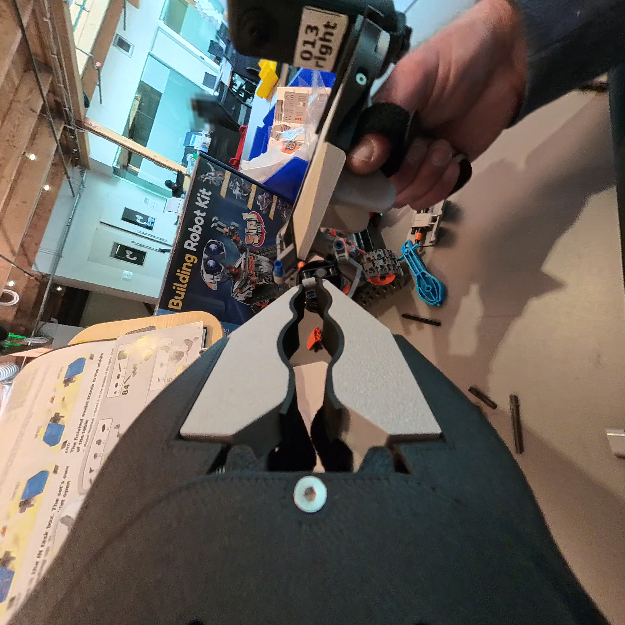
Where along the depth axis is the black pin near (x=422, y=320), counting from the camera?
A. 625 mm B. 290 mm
B
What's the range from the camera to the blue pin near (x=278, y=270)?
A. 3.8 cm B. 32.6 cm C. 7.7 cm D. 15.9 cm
D
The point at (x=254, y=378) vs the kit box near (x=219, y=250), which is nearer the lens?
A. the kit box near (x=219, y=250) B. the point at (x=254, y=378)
B
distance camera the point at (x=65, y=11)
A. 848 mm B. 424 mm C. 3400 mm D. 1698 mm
C
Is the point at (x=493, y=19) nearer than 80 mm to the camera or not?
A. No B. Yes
A
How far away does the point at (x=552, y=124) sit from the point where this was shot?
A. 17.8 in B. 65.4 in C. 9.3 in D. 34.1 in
C
